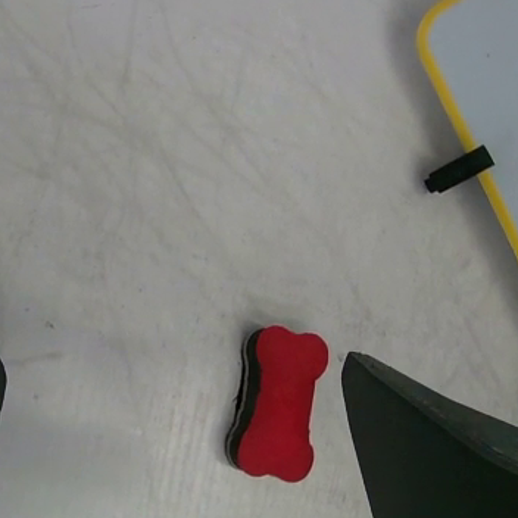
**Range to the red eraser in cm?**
27.7 cm

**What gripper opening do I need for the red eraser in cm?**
3.5 cm

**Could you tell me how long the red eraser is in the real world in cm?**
6.8 cm

